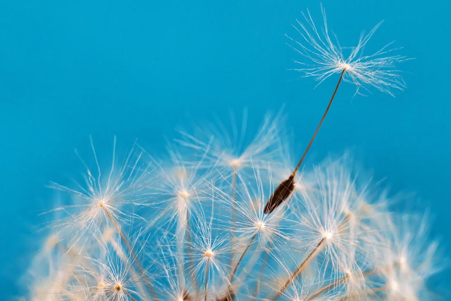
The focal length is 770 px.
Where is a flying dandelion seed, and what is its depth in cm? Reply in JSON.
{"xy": [347, 71], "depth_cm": 5.7}
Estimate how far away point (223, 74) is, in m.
0.079
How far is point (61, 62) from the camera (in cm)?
7.7
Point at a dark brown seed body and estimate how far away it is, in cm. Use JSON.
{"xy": [280, 194], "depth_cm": 5.4}
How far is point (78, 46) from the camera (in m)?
0.077
